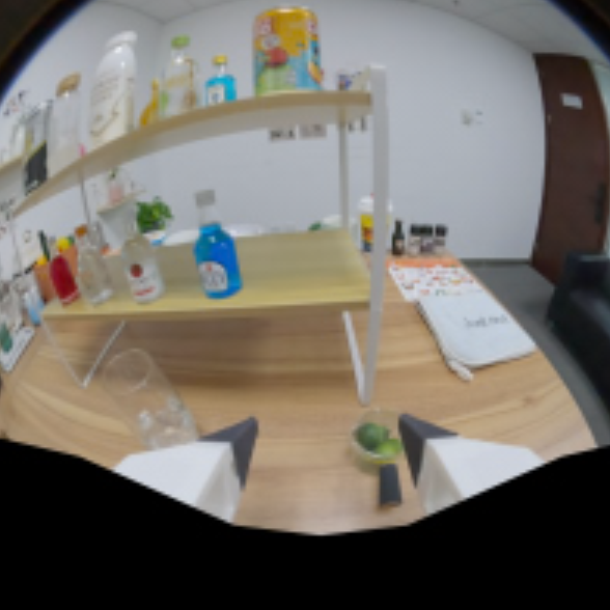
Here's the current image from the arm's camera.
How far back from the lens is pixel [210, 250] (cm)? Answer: 22.5 centimetres
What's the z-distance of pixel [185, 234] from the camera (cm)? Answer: 65.7 centimetres
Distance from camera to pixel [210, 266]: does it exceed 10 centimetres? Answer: Yes
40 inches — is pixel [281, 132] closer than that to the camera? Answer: No
